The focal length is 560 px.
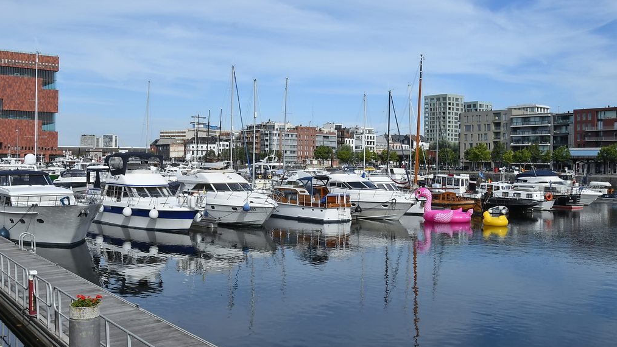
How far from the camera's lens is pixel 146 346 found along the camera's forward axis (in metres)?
11.9

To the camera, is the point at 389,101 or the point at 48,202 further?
the point at 389,101

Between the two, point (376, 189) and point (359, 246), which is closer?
point (359, 246)

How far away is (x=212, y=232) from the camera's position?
36.2m

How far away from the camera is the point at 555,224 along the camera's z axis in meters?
44.4

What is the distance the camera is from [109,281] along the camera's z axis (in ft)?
73.7

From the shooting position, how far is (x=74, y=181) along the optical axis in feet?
165

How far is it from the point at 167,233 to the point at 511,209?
3482 cm

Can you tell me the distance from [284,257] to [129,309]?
1455cm

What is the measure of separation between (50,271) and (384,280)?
1290 centimetres

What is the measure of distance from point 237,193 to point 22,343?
2412cm

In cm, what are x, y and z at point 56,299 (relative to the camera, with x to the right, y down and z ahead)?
(-671, 337, 1469)

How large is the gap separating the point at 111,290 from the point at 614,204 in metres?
61.1

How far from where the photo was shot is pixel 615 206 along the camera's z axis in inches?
2488

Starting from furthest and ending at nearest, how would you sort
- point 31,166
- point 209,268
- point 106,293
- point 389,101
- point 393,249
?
1. point 389,101
2. point 31,166
3. point 393,249
4. point 209,268
5. point 106,293

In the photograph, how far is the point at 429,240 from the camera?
3520cm

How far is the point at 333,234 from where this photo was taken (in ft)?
119

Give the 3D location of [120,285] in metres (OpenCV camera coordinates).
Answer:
(-7.43, 4.42, 21.86)

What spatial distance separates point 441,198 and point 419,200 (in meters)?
3.22

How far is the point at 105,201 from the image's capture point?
35993 mm

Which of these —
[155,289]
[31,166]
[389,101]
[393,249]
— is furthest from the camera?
[389,101]

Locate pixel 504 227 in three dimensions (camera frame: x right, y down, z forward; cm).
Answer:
(1456, 406, 4184)

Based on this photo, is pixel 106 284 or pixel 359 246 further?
pixel 359 246
